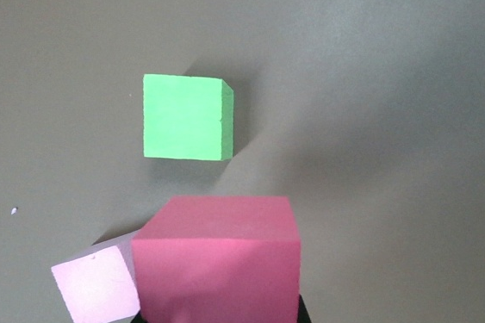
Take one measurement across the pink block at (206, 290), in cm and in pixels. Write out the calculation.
Real size ≈ 5.8 cm
Edge pixels: (138, 290), (298, 290)
Apparent size = 298 − 138 = 160 px
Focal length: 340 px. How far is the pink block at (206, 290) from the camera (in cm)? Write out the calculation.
Depth = focal length × real size ÷ apparent size = 340 × 5.8 ÷ 160 = 12.3 cm
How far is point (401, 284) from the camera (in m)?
0.307
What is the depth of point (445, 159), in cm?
28.9
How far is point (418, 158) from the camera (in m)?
0.291
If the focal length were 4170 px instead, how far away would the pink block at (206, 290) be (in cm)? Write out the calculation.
Depth = focal length × real size ÷ apparent size = 4170 × 5.8 ÷ 160 = 151.2 cm
